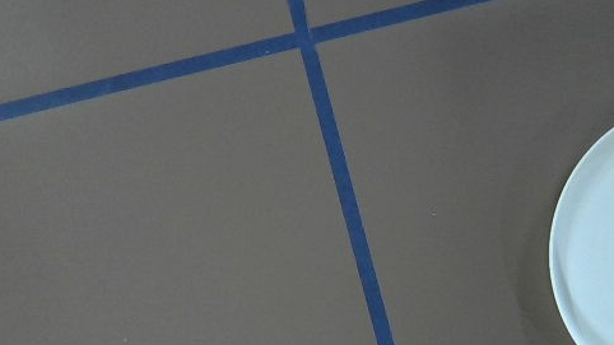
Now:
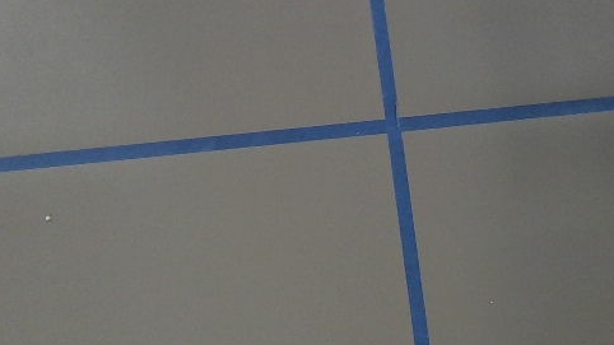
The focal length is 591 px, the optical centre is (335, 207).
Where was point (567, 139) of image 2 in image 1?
[497, 27]
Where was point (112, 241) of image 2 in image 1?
[18, 207]
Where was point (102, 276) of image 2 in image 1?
[14, 246]
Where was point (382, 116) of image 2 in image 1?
[292, 29]
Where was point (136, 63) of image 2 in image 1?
[9, 6]
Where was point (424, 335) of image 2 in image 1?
[367, 259]
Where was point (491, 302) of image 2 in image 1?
[433, 215]
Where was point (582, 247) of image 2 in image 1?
[525, 143]
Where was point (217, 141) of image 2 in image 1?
[113, 83]
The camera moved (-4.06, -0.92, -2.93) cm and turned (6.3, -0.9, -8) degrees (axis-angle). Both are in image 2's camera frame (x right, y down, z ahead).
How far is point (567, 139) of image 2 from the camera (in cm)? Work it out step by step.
In image 1: (497, 27)
Lens distortion: small
Without the rotation = (497, 27) rotated by (-6.3, 0.9, 8) degrees = (521, 119)
Disparity in x = 521 - 567 = -46 px
Pixels from centre = 521 - 335 = 186 px
Depth = (focal length * move right - pixels from centre * move ahead) / disparity = (591 * (-4.06) - 186 * (-2.93)) / (-46) = (-2399.46 - (-544.98)) / (-46) = -1854.48 / (-46) = 40.3 cm
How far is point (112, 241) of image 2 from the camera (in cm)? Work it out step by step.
In image 1: (18, 207)
Lens distortion: small
Without the rotation = (18, 207) rotated by (-6.3, 0.9, 8) degrees = (28, 228)
Disparity in x = 28 - 112 = -84 px
Pixels from centre = 28 - 335 = -307 px
Depth = (focal length * move right - pixels from centre * move ahead) / disparity = (591 * (-4.06) - (-307) * (-2.93)) / (-84) = (-2399.46 - 899.51) / (-84) = -3298.97 / (-84) = 39.3 cm
